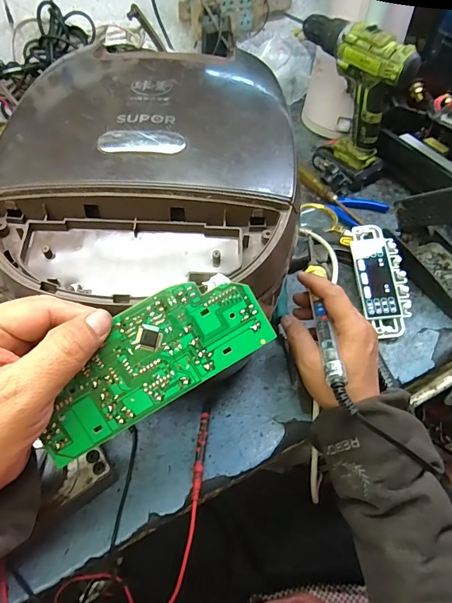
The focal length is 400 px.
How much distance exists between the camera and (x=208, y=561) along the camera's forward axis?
475 mm

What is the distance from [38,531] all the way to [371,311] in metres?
0.428

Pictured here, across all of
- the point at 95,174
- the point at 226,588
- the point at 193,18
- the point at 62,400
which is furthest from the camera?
the point at 193,18

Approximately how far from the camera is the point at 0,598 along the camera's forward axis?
1.091 ft

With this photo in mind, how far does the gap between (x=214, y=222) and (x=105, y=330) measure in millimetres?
113

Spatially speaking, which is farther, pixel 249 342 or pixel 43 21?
pixel 43 21

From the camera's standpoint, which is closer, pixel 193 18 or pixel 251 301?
pixel 251 301

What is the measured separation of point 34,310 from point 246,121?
0.222 metres

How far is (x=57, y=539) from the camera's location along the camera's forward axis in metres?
0.359

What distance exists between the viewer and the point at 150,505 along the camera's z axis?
1.242 feet

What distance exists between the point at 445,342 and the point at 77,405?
449 mm

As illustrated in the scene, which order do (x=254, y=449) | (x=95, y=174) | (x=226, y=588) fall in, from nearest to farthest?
(x=95, y=174) < (x=254, y=449) < (x=226, y=588)

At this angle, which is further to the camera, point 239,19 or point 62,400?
point 239,19

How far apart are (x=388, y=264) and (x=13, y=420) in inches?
18.55

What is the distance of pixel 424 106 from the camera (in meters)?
0.674

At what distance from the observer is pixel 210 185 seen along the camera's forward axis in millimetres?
288

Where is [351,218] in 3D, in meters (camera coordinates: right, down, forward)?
(0.196, -0.130, 0.627)

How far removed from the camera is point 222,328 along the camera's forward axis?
254mm

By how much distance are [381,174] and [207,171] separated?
52.9cm

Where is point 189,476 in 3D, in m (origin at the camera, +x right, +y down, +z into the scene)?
(-0.036, 0.171, 0.394)

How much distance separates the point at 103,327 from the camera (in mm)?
234

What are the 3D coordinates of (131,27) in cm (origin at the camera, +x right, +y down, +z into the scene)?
(-18.6, -53.7, 77.8)

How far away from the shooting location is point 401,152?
0.666 m
